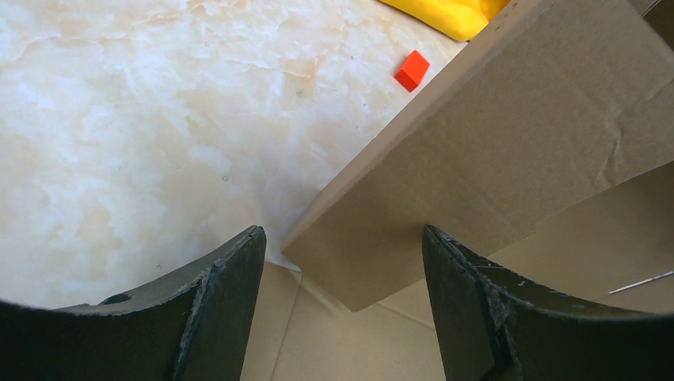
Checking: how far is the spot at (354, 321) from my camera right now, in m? It's 0.219 metres away.
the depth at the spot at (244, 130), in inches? Roughly 9.1 inches.
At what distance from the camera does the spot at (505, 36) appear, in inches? It's roughly 4.2 inches from the lens.
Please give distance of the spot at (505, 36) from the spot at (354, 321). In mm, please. Roughly 179 millimetres in a straight line.
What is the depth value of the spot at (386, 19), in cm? Roughly 39.3 centimetres from the viewpoint.
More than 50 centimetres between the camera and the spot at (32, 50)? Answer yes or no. No
